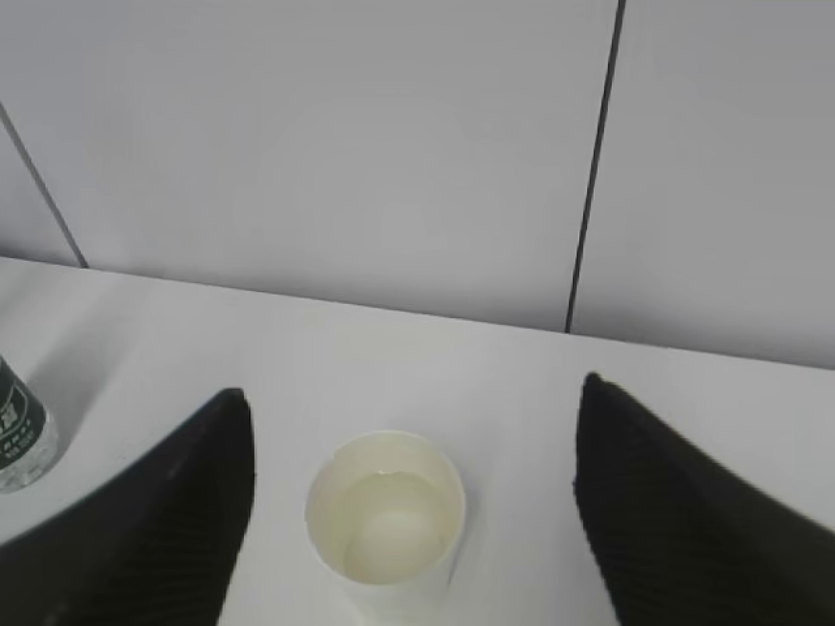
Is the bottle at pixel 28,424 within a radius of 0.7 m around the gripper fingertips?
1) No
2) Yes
2
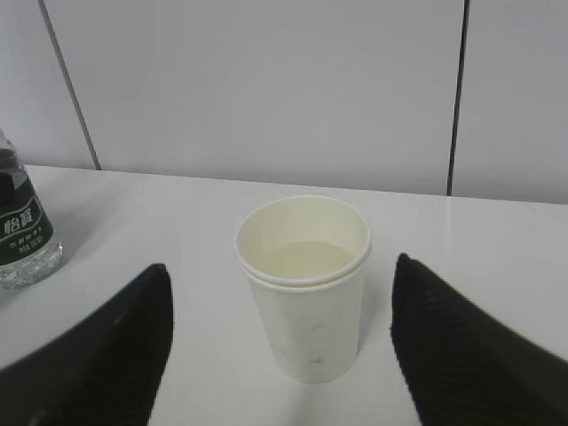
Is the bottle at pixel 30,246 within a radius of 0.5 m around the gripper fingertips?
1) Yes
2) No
1
